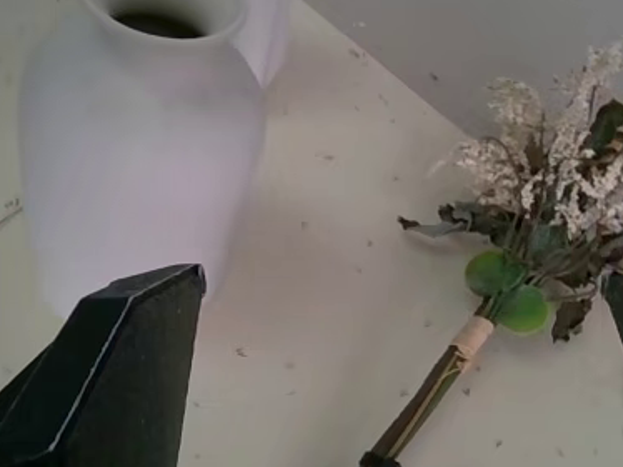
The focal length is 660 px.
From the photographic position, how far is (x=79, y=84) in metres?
0.19

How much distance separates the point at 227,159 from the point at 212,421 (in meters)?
0.12

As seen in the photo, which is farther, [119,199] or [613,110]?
[613,110]

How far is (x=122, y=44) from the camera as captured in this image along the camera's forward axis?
178 mm

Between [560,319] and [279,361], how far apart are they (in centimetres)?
14.1

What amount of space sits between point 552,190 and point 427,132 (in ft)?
0.40

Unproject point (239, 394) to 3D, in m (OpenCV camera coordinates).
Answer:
(-0.030, 0.068, 0.284)

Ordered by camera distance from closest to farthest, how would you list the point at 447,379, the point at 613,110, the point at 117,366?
1. the point at 117,366
2. the point at 447,379
3. the point at 613,110

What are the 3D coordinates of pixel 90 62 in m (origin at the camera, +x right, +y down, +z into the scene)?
(-0.062, -0.048, 0.188)

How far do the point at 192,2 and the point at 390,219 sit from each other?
0.642ft

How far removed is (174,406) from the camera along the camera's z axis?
9.3cm

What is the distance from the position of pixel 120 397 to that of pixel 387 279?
0.28 meters

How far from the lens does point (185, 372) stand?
101mm

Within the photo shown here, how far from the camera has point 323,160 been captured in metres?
0.38

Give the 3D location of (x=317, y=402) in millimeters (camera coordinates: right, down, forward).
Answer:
(3, 75, 294)

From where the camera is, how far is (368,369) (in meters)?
0.31

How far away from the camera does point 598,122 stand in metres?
0.36

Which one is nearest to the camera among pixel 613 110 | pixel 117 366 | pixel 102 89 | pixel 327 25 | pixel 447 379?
pixel 117 366

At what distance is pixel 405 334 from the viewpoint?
331mm

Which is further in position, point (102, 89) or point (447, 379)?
point (447, 379)

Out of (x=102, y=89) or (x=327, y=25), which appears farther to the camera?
(x=327, y=25)

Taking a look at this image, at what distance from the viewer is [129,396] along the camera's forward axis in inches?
2.95

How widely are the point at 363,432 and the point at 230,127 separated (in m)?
0.16
